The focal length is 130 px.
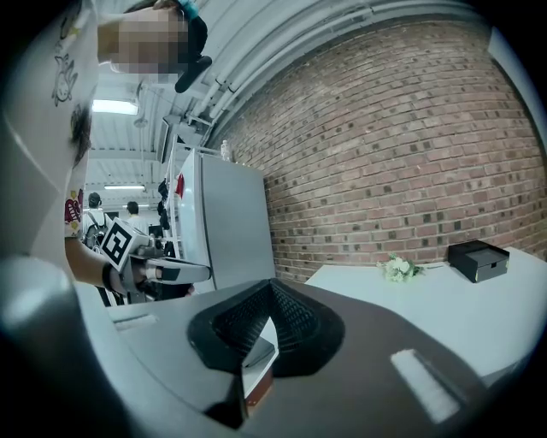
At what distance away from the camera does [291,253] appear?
37.45 inches

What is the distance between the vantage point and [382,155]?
1.698 ft

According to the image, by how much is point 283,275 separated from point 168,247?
102.4 cm

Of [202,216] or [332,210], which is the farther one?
[332,210]

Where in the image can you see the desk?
(444, 308)

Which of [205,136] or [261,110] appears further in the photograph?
[205,136]

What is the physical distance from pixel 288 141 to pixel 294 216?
0.568 m

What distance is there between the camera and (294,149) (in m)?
0.871

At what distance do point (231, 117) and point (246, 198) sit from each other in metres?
1.413

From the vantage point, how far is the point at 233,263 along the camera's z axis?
72.6 centimetres

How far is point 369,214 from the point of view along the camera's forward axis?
0.596 metres

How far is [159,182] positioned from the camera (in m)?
3.116

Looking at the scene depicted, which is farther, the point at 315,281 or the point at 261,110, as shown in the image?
the point at 261,110

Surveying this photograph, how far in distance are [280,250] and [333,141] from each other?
860mm

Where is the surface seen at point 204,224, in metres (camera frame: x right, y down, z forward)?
(-0.358, 0.037, 0.631)

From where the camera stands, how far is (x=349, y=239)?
2.221 ft

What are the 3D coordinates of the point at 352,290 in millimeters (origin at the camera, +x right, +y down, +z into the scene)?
(327, 301, 443)

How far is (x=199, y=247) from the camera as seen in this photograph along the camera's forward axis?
1.941ft
